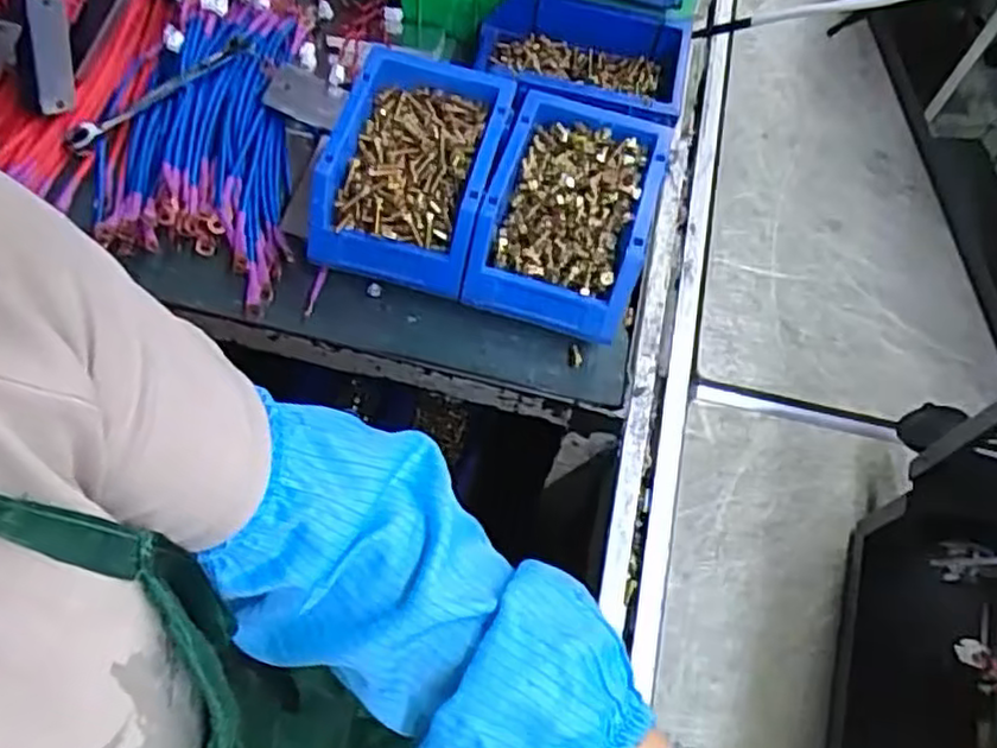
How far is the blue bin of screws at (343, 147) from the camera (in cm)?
55.1
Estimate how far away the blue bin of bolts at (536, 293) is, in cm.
54.6
